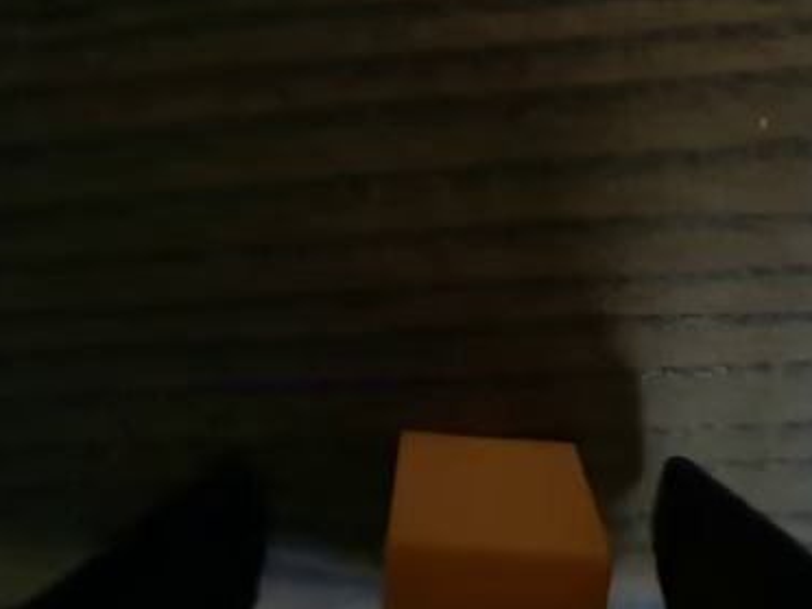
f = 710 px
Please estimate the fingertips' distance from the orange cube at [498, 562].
Estimated at 2.0 cm.
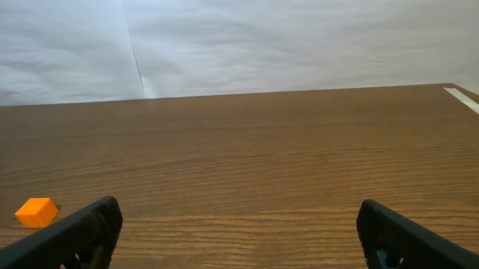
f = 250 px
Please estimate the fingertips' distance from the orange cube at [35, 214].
Estimated at 32.1 cm.
